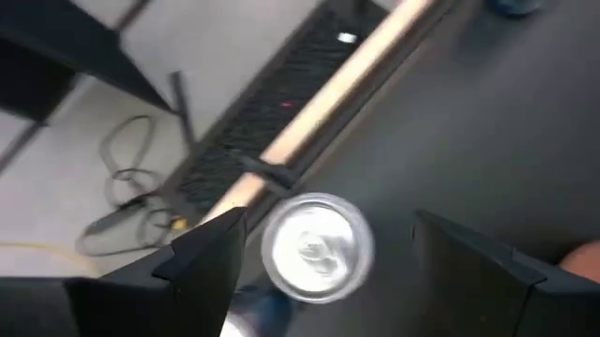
(1) What is the depth value of the spot at <60, 152>? A rough figure will do. Say it as you would aloud.
Solution: one hundred thirty-two centimetres
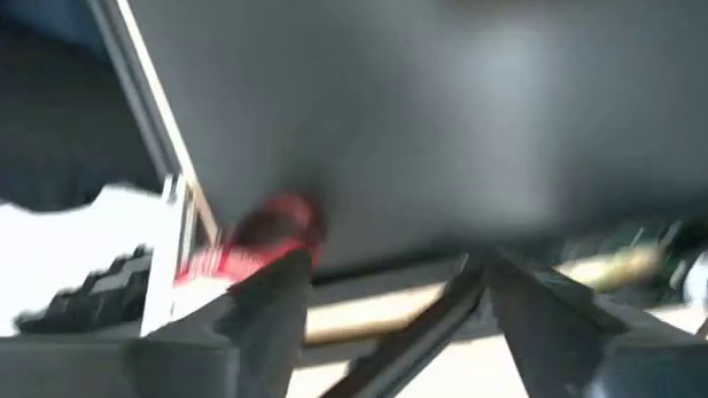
(2) What is the depth value of the spot at <345, 170>? A rough figure will do. Say it as you would aloud.
Solution: twenty-eight centimetres
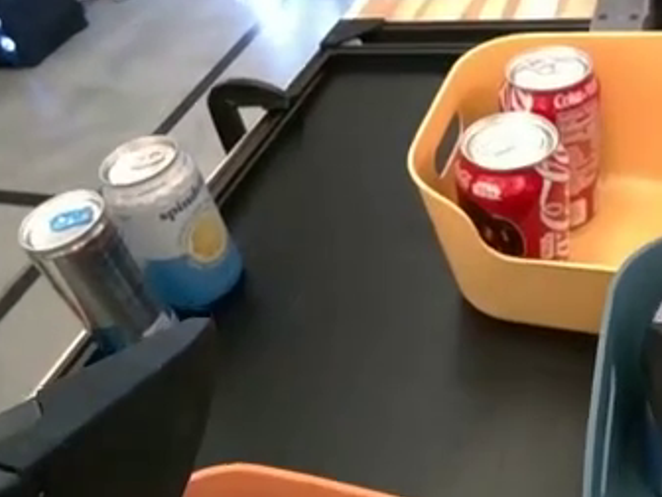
(3) What is the depth value of the spot at <495, 166>? A rough figure will do. Say it as you would aloud.
Solution: thirty-four centimetres
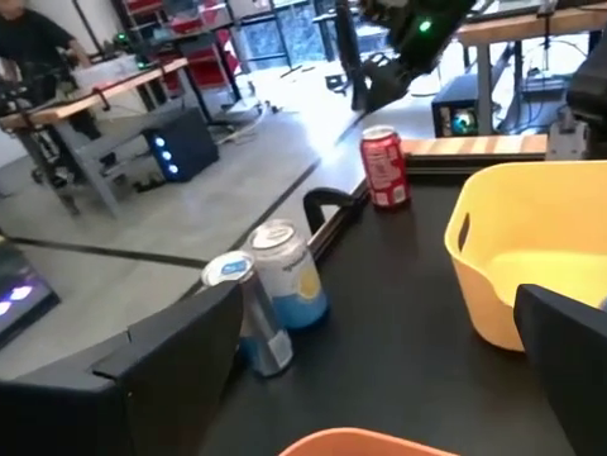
(4) What is the depth value of the spot at <76, 338>? A rough figure will do. Say it as you would aloud.
Solution: two hundred thirteen centimetres
